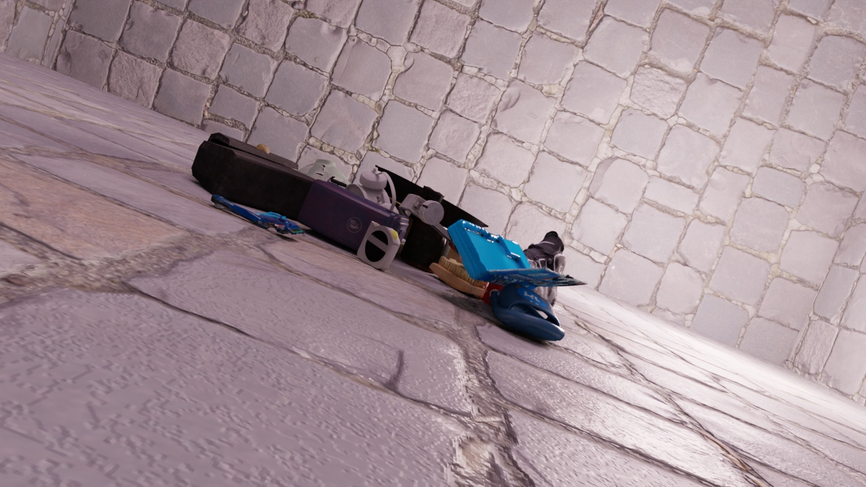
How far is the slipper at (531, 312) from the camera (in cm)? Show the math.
Edges: (490, 301), (564, 331)
True span parallel to the image plane ~ 11.9 cm
Apparent span = sqrt((564 - 490)**2 + (331 - 301)**2) = 80 px
Focal length ~ 620 px
Depth = focal length * true span / apparent span = 620 * 11.9 / 80 = 92.2 cm
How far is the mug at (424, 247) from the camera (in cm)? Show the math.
Edges: (408, 226), (447, 250)
True span parallel to the image plane ~ 8.3 cm
Apparent span = sqrt((447 - 408)**2 + (250 - 226)**2) = 46 px
Depth = focal length * true span / apparent span = 620 * 8.3 / 46 = 111.9 cm
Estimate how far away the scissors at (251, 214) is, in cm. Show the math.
Edges: (211, 200), (304, 229)
True span parallel to the image plane ~ 14.5 cm
Apparent span = sqrt((304 - 211)**2 + (229 - 200)**2) = 97 px
Depth = focal length * true span / apparent span = 620 * 14.5 / 97 = 92.7 cm
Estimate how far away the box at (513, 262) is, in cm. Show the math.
Edges: (454, 223), (584, 284)
True span parallel to the image plane ~ 22.3 cm
Apparent span = sqrt((584 - 454)**2 + (284 - 223)**2) = 144 px
Depth = focal length * true span / apparent span = 620 * 22.3 / 144 = 96.0 cm
